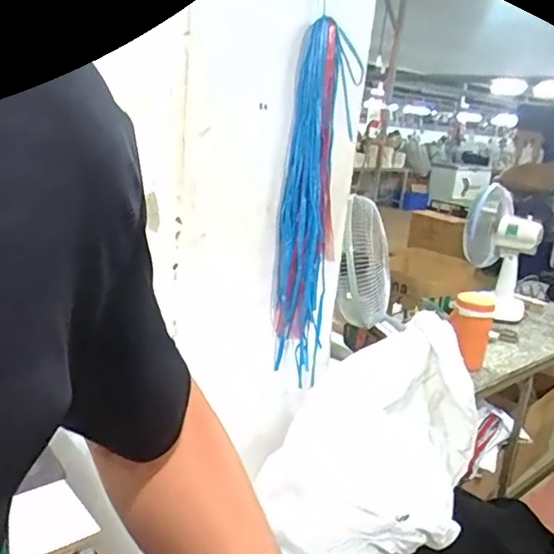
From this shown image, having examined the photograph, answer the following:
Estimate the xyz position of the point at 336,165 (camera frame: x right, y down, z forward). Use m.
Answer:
(0.127, -0.239, 1.222)

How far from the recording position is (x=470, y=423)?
1.273m

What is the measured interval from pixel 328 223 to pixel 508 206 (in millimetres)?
1592

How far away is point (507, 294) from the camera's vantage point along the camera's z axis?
262.8cm

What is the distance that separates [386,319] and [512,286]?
123.2 centimetres

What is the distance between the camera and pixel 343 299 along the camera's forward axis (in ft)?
5.045

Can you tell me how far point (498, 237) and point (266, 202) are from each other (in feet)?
5.359

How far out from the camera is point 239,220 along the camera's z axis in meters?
1.155

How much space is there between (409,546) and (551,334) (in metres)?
1.555

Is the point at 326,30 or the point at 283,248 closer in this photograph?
the point at 326,30

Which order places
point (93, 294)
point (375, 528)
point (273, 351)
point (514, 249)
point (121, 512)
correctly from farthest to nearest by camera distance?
1. point (514, 249)
2. point (273, 351)
3. point (375, 528)
4. point (121, 512)
5. point (93, 294)

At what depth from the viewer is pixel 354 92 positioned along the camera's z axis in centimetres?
114.1

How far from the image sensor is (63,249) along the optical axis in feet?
0.759

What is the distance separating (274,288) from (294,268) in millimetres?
62

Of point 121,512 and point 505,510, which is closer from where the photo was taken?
point 121,512

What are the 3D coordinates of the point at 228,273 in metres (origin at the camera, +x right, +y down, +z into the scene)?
(-0.101, -0.008, 1.185)

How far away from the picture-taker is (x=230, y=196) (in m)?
1.139

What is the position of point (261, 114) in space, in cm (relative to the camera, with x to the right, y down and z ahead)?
(-2.9, -30.4, 106.9)

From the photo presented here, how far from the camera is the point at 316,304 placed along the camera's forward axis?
1287 millimetres

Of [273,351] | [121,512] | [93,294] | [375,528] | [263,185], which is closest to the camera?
[93,294]

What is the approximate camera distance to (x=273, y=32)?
1.031m

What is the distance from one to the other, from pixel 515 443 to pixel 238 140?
1.833 meters

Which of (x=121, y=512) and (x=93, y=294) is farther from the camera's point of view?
(x=121, y=512)
